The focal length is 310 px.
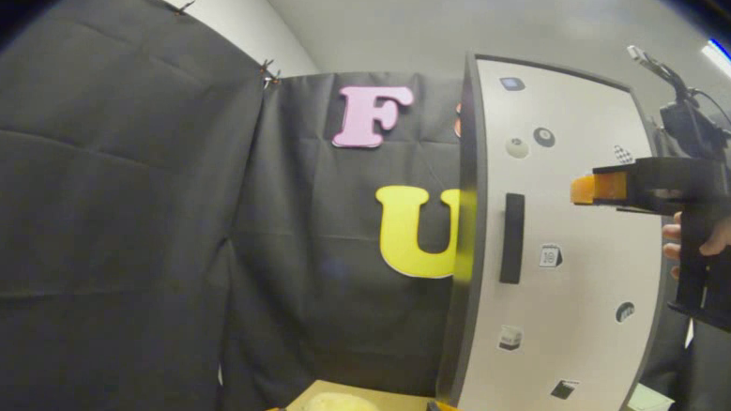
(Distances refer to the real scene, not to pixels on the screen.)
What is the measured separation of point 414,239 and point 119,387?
994 mm

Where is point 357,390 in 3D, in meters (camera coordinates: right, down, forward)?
(-0.021, 0.650, 0.768)

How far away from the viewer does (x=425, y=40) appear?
8.877 ft

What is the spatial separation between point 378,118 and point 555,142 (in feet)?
2.702

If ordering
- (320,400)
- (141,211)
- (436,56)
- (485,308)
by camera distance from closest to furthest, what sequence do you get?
(485,308), (320,400), (141,211), (436,56)

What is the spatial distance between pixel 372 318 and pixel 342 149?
2.276 feet

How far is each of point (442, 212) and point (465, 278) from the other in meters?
0.460

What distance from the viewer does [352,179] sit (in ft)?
3.435

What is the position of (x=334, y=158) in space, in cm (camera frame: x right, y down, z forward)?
(-11.3, -20.3, 110.4)

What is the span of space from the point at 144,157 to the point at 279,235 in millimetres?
532

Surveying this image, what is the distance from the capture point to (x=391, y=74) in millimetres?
1309

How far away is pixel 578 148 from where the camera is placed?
429 millimetres

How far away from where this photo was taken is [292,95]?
49.34 inches

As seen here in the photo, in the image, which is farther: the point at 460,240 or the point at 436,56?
the point at 436,56

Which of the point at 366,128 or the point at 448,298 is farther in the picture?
the point at 366,128

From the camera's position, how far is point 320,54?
3.199 meters

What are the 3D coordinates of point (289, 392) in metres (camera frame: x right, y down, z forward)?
(-0.268, 0.724, 0.823)

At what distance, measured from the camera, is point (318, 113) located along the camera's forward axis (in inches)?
46.74

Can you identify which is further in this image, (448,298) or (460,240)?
(448,298)

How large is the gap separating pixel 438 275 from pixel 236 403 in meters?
0.898

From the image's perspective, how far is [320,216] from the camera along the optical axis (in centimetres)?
99.3

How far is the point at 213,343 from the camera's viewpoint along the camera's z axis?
80.1 centimetres

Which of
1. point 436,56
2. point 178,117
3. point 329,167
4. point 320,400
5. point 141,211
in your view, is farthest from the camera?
point 436,56
